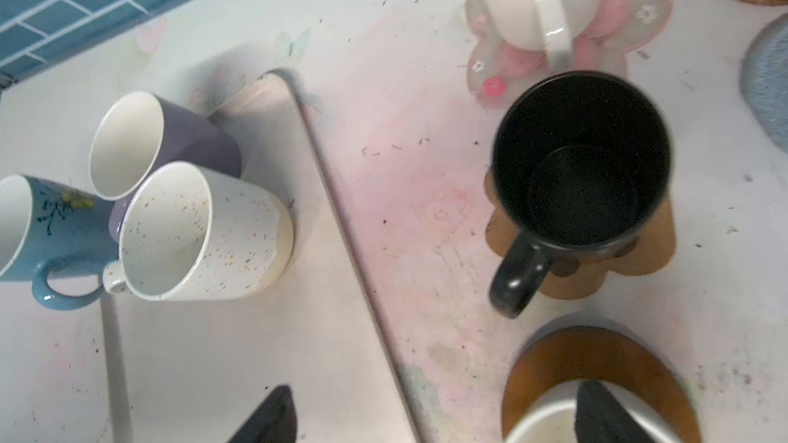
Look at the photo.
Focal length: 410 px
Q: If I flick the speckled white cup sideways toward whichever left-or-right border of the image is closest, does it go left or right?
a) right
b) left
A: b
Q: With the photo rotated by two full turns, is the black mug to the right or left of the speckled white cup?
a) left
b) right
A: b
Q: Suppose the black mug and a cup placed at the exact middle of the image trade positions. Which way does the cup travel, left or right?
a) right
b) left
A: a
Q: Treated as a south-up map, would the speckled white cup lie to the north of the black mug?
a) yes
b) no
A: a
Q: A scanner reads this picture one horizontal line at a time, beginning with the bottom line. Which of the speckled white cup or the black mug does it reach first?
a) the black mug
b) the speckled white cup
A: b
